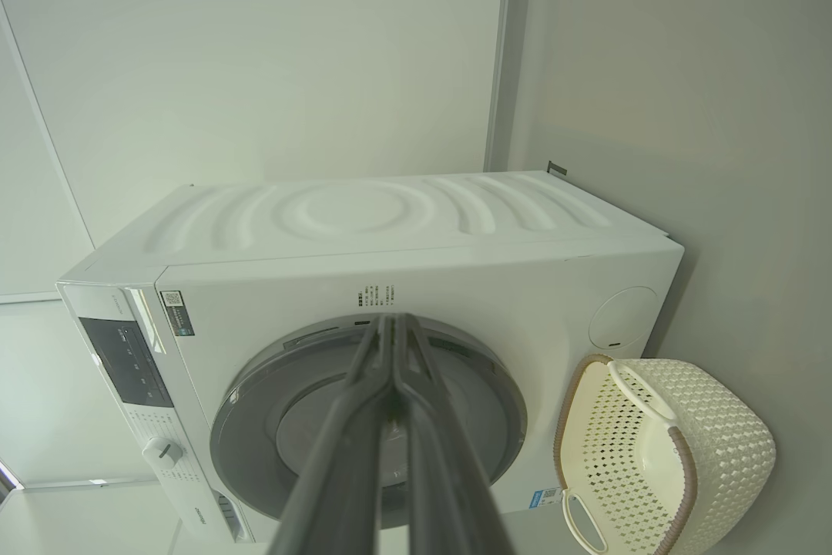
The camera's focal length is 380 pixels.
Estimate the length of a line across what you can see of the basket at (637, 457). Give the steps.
Real size ≈ 29.7 cm
Endpoints: (554, 451), (772, 467)
Size in the image = √((772 - 554)² + (467 - 451)²) = 219 px
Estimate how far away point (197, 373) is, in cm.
48.1
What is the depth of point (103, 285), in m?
0.41
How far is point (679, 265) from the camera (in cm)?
53.2
